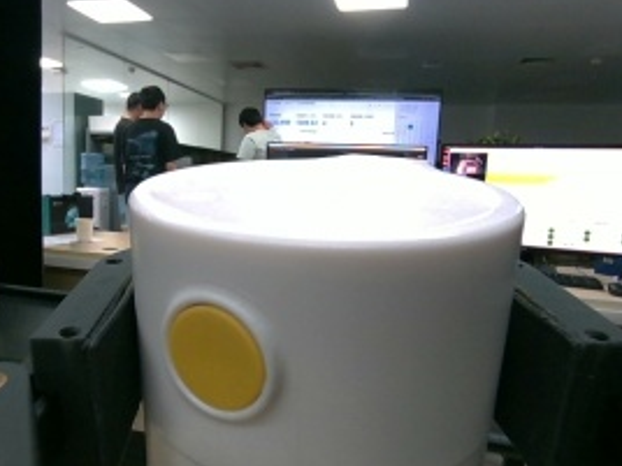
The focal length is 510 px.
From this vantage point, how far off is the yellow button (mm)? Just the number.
58
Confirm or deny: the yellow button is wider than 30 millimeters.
No.
